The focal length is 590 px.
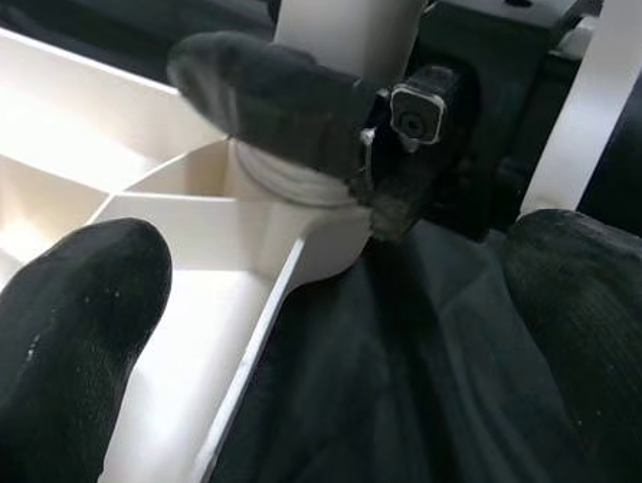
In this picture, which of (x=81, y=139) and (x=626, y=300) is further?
(x=81, y=139)

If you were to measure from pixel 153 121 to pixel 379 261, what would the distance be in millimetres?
104

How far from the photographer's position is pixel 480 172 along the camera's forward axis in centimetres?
13.4

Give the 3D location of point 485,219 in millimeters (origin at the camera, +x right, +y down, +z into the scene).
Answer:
(39, -5, 142)

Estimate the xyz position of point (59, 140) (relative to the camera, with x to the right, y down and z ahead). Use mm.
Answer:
(-97, -37, 209)

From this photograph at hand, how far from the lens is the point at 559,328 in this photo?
8.2 centimetres

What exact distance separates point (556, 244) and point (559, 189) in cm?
3.5

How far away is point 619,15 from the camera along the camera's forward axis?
97 mm

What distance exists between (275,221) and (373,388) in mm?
67

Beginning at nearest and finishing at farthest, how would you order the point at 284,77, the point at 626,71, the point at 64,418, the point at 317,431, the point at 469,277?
the point at 64,418
the point at 626,71
the point at 284,77
the point at 317,431
the point at 469,277

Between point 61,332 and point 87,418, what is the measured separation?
1.1 cm

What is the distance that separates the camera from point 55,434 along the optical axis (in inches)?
2.39

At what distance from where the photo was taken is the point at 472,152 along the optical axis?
0.133 m

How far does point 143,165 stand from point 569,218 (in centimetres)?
16.3

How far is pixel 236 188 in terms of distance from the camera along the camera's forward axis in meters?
0.189

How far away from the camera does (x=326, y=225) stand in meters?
0.184

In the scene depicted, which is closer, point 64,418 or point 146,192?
point 64,418

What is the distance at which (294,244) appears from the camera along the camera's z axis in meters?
0.175

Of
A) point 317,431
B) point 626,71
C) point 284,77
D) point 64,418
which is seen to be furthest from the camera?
point 317,431

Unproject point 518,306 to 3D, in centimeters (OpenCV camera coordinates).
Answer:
(3.2, 1.0, 9.7)

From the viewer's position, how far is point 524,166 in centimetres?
12.7

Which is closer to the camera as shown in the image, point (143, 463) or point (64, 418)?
point (64, 418)

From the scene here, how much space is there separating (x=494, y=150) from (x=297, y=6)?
6.2cm
